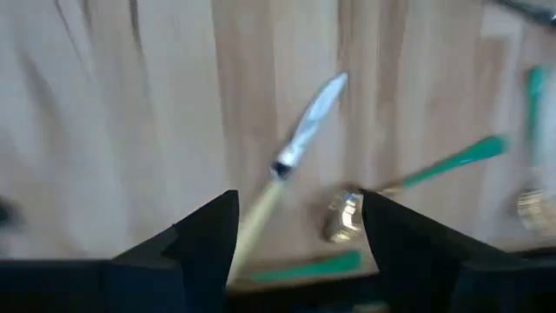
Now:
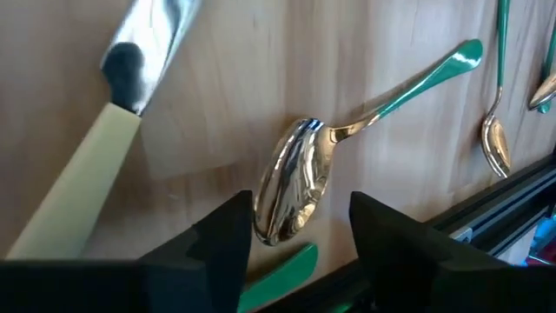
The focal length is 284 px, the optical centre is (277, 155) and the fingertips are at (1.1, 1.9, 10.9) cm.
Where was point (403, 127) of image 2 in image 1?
[432, 195]
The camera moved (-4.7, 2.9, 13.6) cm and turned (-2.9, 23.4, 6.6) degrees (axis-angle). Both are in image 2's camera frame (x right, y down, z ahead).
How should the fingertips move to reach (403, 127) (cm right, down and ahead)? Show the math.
In image 1: (432, 195)
Lens distortion: small
With the camera's turn undone = (432, 195) rotated by (2.9, -23.4, -6.6) degrees = (305, 167)
Parallax in x = 305 - 403 = -98 px
Pixels from centre = 305 - 277 = 28 px
Depth = (focal length * move right - pixels from centre * move ahead) / parallax = (284 * (-4.7) - 28 * 13.6) / (-98) = (-1334.8 - 380.8) / (-98) = -1715.6 / (-98) = 17.5 cm
Right of the camera = (x - centre x) * depth / focal length = (403 - 277) * 17.5 / 284 = 7.8 cm
Down from the camera = (y - centre y) * depth / focal length = (127 - 155) * 17.5 / 284 = -1.7 cm
Offset = (right, down, depth) - fingertips = (7.8, -1.7, 17.5) - (1.1, 1.9, 10.9) = (6.7, -3.6, 6.6) cm
If I closed now, would that point be between the fingertips? no
